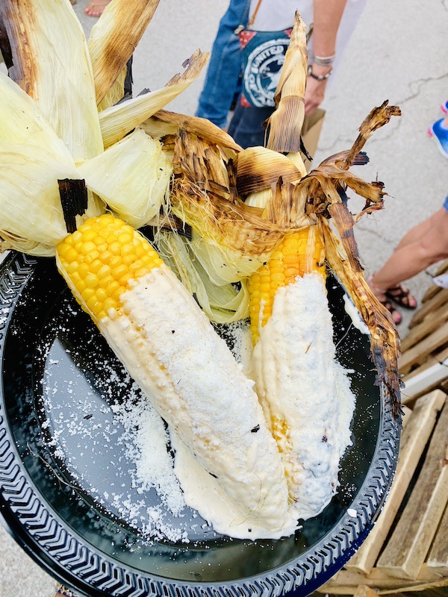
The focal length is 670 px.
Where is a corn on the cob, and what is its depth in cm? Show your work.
Location: (180, 371)
Edges: (86, 223), (283, 534)
Span in the image = sqrt((283 - 86)**2 + (534 - 223)**2) = 368 px
Real span ~ 19.0 cm
Depth = focal length * real span / span in the image = 670 * 19.0 / 368 = 34.6 cm
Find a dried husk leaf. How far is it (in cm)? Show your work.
Location: (367, 313)
Edges: (324, 219), (399, 413)
Span in the image = sqrt((399 - 324)**2 + (413 - 219)**2) = 208 px
Real span ~ 11.5 cm
Depth = focal length * real span / span in the image = 670 * 11.5 / 208 = 37.0 cm
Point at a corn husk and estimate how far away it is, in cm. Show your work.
Location: (290, 95)
Edges: (282, 151), (297, 11)
Span in the image = sqrt((297 - 282)**2 + (151 - 11)**2) = 141 px
Real span ~ 8.4 cm
Depth = focal length * real span / span in the image = 670 * 8.4 / 141 = 39.9 cm
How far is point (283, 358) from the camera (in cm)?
36.5
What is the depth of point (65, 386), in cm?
35.7
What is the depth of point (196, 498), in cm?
36.0
